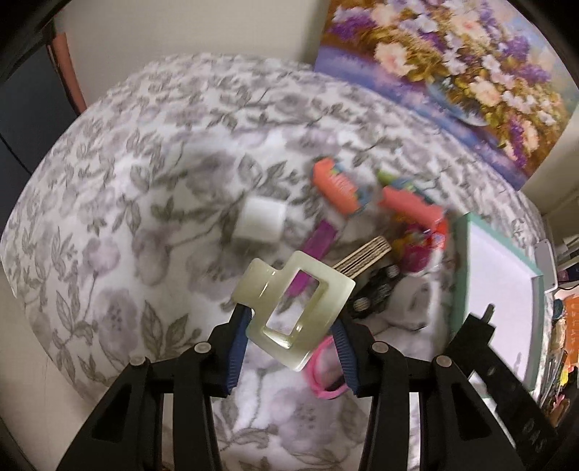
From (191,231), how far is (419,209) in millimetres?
231

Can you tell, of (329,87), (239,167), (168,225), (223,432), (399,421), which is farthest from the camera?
(329,87)

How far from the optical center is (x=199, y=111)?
28.0 centimetres

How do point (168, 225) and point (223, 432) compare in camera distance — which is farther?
point (168, 225)

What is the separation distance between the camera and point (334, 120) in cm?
29.4

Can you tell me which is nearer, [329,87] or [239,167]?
[239,167]

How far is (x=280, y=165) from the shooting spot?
249 millimetres

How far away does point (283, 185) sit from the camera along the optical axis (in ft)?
0.785

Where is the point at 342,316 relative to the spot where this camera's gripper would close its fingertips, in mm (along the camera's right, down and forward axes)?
(26, -3, -30)

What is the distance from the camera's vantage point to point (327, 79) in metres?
0.352

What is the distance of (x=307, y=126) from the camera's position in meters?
0.281

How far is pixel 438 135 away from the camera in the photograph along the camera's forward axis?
32.8 centimetres

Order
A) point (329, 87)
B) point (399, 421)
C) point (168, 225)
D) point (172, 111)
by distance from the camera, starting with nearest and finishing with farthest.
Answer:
point (399, 421) < point (168, 225) < point (172, 111) < point (329, 87)

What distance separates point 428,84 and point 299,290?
0.463 m

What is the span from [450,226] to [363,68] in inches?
13.82

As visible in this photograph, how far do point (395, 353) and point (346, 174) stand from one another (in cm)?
20.4

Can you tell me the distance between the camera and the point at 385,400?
51 millimetres

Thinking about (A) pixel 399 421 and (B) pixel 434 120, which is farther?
(B) pixel 434 120

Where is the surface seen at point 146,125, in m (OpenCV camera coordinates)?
(-0.231, -0.199, 0.264)

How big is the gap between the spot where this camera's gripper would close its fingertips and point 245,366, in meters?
0.085

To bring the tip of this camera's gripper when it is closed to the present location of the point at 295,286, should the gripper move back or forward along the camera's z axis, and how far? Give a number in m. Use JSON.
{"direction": "forward", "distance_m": 0.061}

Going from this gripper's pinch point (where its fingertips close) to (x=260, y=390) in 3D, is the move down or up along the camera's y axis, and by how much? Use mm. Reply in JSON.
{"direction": "down", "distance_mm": 86}

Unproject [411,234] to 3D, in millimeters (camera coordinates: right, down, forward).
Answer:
(125, -14, 202)

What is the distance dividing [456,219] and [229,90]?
421mm

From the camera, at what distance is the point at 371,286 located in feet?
0.590

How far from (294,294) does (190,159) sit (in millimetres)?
201

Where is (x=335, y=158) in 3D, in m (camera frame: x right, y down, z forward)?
(0.059, -0.115, 0.263)
